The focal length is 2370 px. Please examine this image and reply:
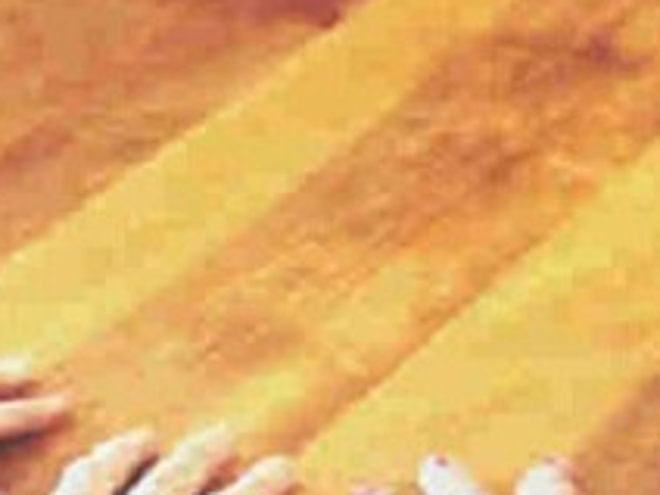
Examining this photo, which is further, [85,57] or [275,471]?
[85,57]

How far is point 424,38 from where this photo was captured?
4.23 feet

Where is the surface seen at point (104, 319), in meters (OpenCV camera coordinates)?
(-0.10, 0.03, 1.07)

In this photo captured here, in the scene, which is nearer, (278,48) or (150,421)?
(150,421)

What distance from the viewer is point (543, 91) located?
1.23 m

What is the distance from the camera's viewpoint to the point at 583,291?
107 centimetres

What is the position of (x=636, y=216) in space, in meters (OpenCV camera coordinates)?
(0.15, -0.01, 1.12)

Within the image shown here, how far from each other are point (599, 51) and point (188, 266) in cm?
29

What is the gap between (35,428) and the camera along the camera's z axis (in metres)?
1.01

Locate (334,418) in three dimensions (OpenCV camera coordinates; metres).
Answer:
(0.00, 0.07, 1.00)

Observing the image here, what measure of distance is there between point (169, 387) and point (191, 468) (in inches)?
2.6

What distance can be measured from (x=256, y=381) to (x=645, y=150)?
26cm

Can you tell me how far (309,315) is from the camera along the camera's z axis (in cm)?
107

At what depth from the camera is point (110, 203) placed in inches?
45.7

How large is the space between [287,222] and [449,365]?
0.49 feet

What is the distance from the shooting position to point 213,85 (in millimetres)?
1256

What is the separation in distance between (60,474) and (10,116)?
0.31m

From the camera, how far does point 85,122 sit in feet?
4.03

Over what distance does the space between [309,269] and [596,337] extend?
144 mm

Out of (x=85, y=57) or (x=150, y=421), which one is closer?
(x=150, y=421)

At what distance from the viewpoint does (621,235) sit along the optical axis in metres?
1.11
